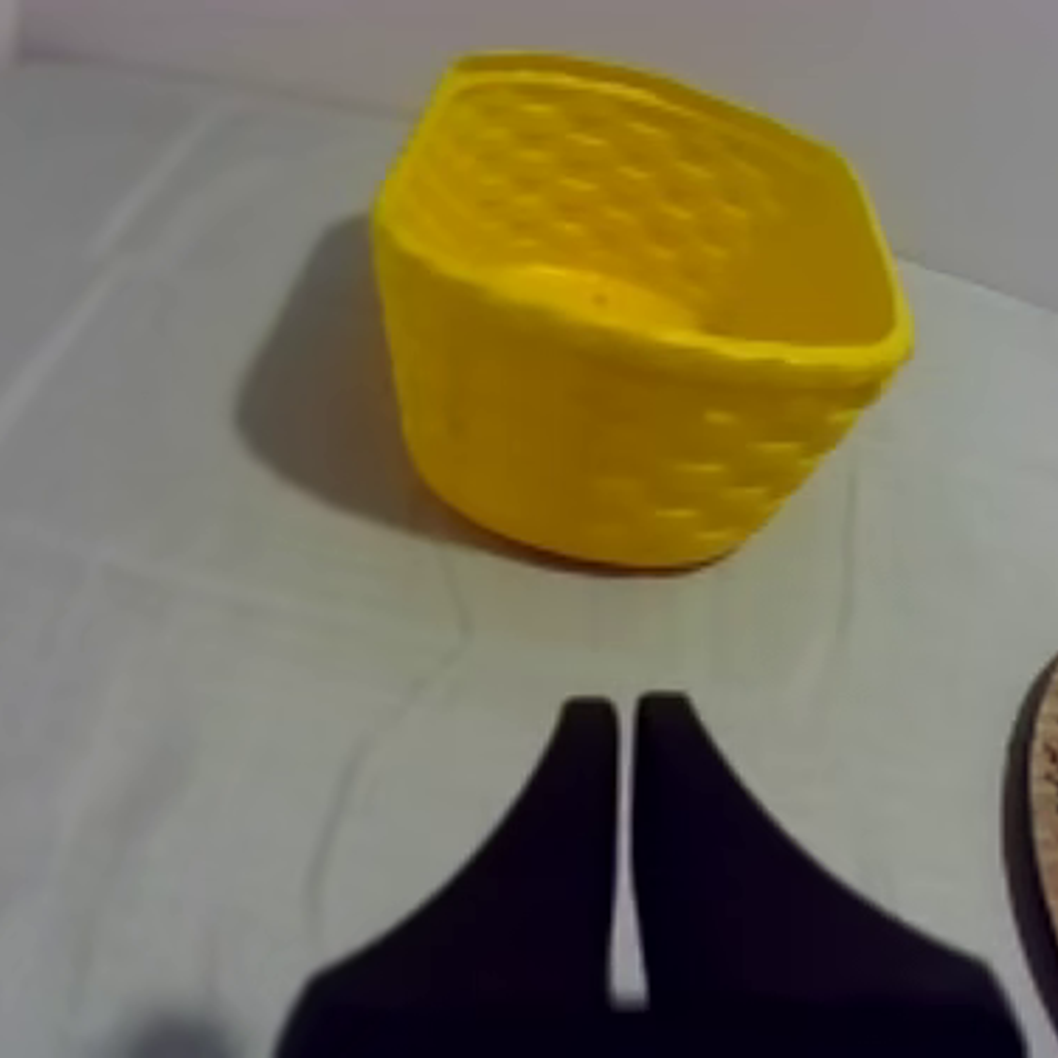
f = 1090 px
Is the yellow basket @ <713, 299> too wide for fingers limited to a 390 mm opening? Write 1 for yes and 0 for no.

0

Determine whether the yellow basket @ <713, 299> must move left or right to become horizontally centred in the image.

left

